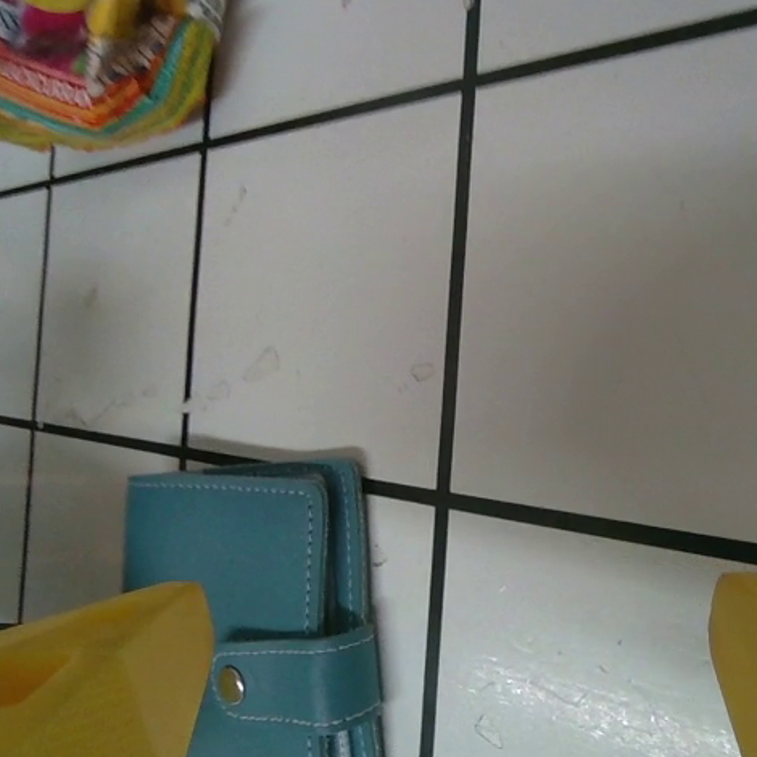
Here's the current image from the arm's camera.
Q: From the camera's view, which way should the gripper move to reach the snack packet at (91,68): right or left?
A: Left.
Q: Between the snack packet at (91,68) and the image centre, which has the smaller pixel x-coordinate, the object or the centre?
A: The object.
